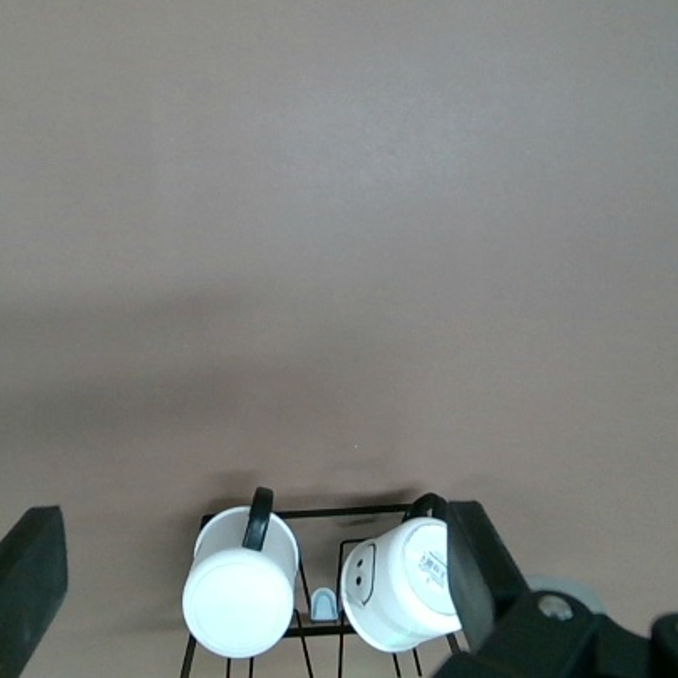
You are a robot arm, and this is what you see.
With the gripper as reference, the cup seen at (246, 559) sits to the left.
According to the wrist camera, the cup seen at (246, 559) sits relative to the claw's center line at 19.8 centimetres down.
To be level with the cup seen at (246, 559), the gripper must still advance 31.9 centimetres.
